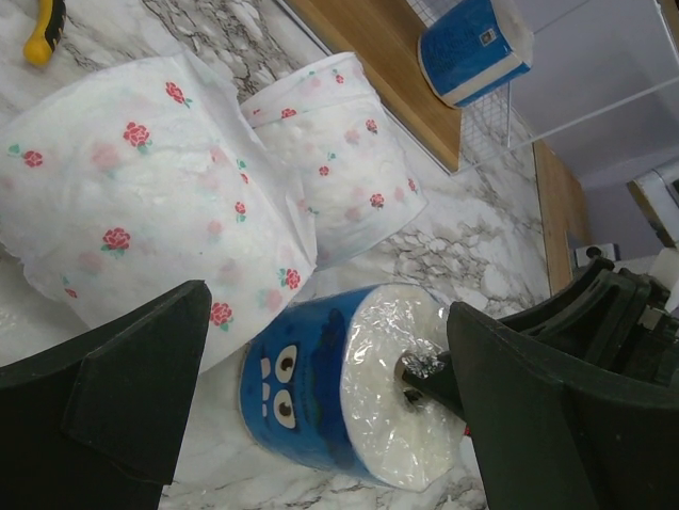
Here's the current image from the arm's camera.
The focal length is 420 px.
[INFO] camera range to the spot at 583,475: 65 mm
[INFO] the spot at 605,362 to the spot at 474,201 straight line: 418 mm
[INFO] measured depth of the spot at 73,46: 251 mm
[INFO] distance camera to the spot at 467,281: 511 mm
